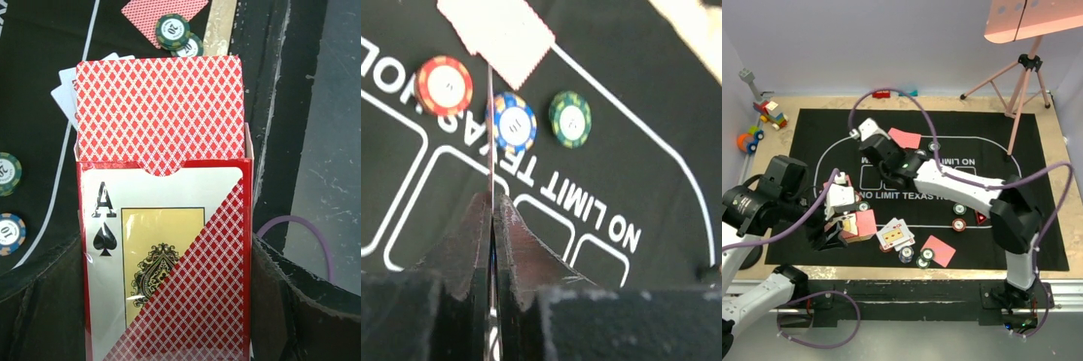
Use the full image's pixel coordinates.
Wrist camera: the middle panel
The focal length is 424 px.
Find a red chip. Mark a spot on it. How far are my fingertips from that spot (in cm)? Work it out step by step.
Where the fingertips would meet: pixel (490, 226), depth ≈ 14.8 cm
Red chip: pixel (445, 85), depth ≈ 28.7 cm
Forward = object depth - fingertip depth = 28.7 - 14.8 = 13.9 cm
Right of the fingertips ≈ -3.3 cm
Down from the fingertips ≈ -7.1 cm
Total distance = sqrt(forward^2 + right^2 + down^2) = sqrt(13.9^2 + (-3.3)^2 + (-7.1)^2) = 16.0 cm
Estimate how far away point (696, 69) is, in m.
0.474
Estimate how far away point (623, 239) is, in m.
0.402
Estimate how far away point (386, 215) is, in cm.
28.3
